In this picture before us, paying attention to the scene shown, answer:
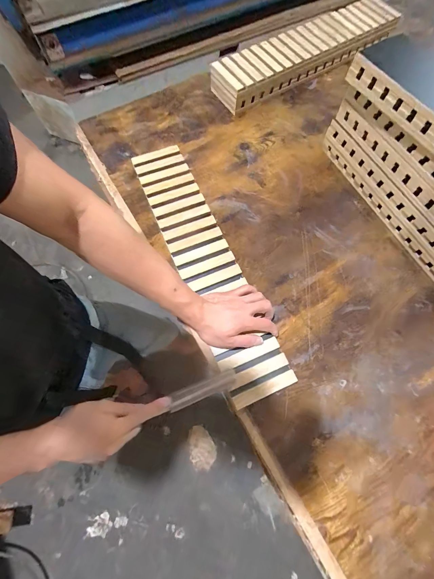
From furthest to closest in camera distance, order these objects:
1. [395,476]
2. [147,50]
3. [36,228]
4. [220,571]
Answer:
[147,50] > [220,571] > [395,476] > [36,228]

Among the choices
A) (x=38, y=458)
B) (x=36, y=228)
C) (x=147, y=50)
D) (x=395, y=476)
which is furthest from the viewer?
(x=147, y=50)

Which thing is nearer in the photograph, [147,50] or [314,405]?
[314,405]

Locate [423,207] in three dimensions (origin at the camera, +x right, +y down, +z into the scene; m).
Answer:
(0.369, -0.147, 0.472)

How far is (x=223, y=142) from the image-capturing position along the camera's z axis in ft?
2.193

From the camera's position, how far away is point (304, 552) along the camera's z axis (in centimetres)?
101.4

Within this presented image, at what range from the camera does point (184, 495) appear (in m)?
1.134

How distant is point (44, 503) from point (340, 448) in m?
1.330

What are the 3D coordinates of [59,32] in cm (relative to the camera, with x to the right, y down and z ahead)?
(-82.1, -133.8, 137.4)

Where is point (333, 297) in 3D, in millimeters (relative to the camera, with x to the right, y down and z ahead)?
(227, 16, 515)

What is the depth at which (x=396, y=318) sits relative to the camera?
1.632 ft

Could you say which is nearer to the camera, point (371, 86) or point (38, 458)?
point (38, 458)

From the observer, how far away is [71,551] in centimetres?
104.2

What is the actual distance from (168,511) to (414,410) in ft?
3.716

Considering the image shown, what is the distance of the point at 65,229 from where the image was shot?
28.9 cm

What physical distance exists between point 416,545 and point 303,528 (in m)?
0.156

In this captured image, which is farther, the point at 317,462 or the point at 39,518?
the point at 39,518

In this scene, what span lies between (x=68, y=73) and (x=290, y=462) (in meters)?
2.020

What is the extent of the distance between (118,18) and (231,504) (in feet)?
7.854

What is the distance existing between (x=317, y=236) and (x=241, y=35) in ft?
4.981

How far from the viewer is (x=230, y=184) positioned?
0.616 m

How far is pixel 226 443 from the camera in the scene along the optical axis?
3.848ft

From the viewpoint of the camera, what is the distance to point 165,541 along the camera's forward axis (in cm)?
107.9
